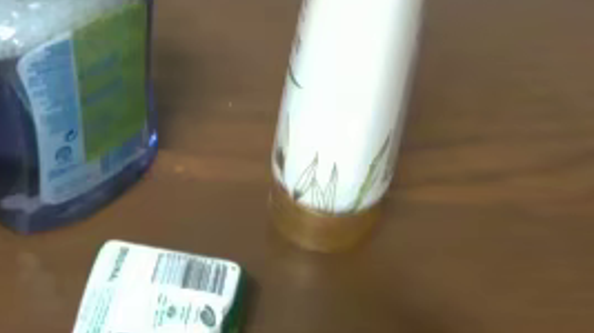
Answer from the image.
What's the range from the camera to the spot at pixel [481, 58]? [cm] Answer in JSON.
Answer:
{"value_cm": 41.7}
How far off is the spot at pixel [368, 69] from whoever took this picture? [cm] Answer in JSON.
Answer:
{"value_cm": 24.2}
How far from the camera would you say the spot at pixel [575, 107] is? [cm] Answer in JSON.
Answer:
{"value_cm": 39.2}
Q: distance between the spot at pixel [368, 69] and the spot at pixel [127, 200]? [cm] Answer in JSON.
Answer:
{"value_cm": 12.6}
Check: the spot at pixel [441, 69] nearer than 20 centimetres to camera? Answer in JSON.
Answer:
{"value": false}
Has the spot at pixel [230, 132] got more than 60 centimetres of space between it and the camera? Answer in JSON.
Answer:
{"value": false}
